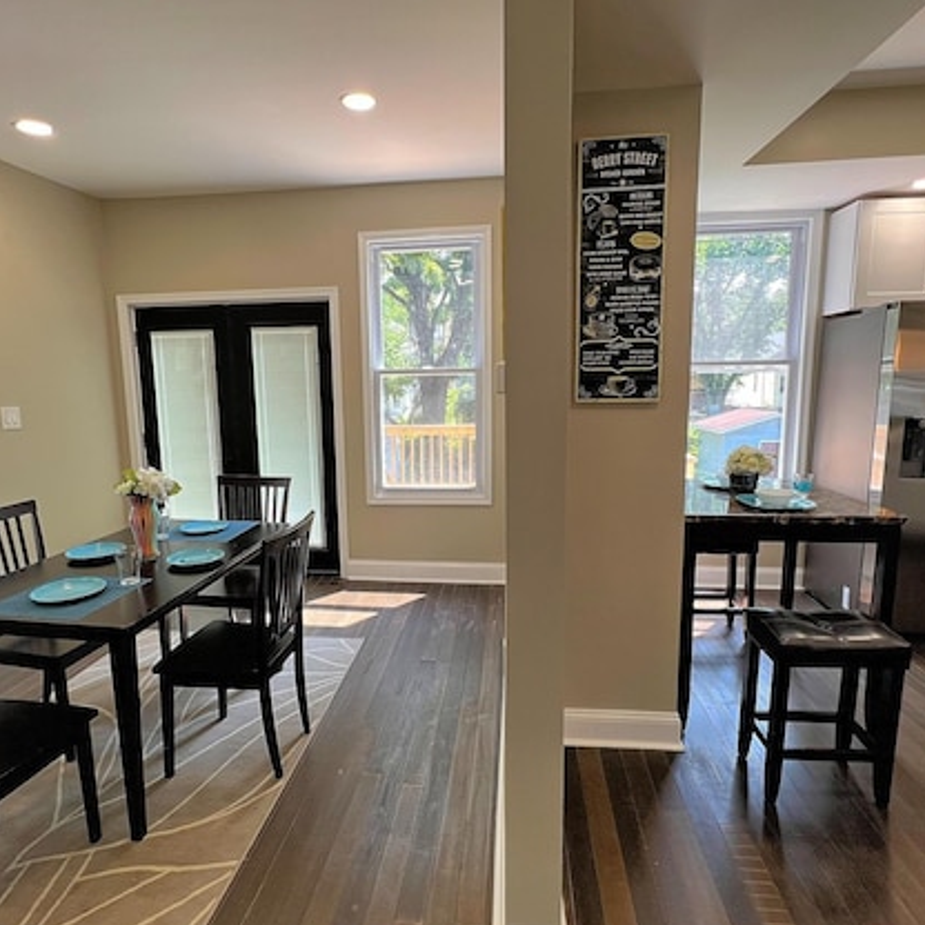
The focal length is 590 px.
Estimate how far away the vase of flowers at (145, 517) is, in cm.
241.0
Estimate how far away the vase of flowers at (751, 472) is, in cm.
272.7
